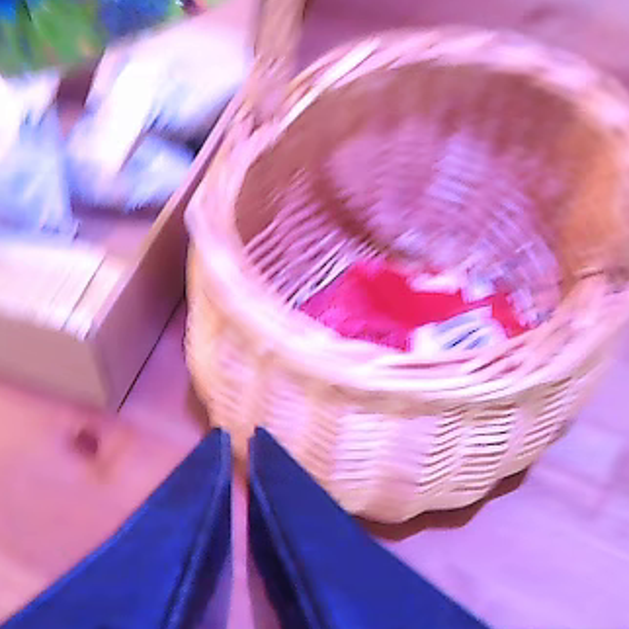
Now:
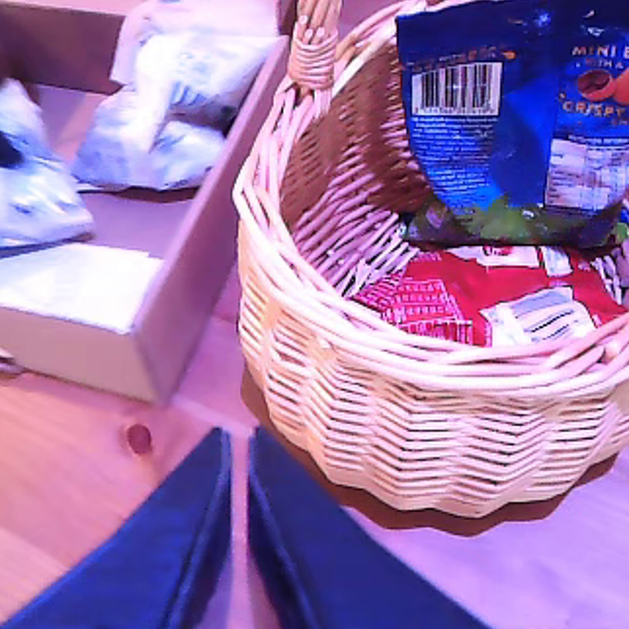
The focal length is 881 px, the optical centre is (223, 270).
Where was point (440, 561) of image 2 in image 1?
hidden
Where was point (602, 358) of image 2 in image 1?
[511, 366]
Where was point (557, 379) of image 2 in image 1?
[472, 383]
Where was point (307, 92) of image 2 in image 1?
[264, 119]
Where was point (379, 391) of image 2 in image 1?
[312, 396]
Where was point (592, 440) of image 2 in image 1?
[503, 445]
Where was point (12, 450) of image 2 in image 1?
out of view
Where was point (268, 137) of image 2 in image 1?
[223, 159]
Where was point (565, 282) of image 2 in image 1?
[481, 307]
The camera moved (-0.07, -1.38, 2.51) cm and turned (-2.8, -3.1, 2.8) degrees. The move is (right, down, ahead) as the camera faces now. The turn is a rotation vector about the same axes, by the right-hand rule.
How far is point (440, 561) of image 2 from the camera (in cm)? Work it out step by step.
Match in image 1: hidden, so can't triangulate
Estimated depth ≈ 36.0 cm
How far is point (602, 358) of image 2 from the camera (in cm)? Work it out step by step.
Match in image 1: (511, 366)
Lens distortion: small
With the camera's turn undone = (511, 366) rotated by (2.8, 3.1, -2.8) degrees = (567, 309)
Disparity in y = 309 − 358 = -49 px
Pixels from centre = 309 − 270 = 39 px
Depth = (focal length × move down − pixels from centre × move ahead) / disparity = (881 × (-1.38) − 39 × 2.51) / (-49) = (-1215.78 − 97.89) / (-49) = -1313.67 / (-49) = 26.8 cm
